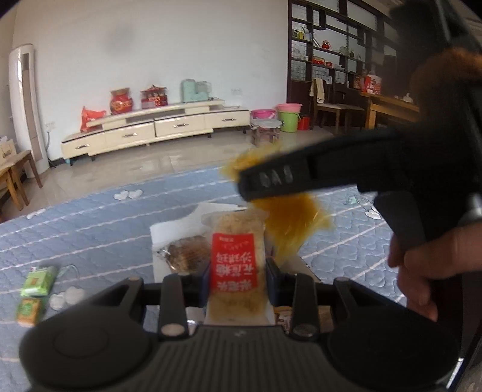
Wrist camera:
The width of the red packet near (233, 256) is 3 centimetres.
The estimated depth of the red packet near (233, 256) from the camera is 13 centimetres.
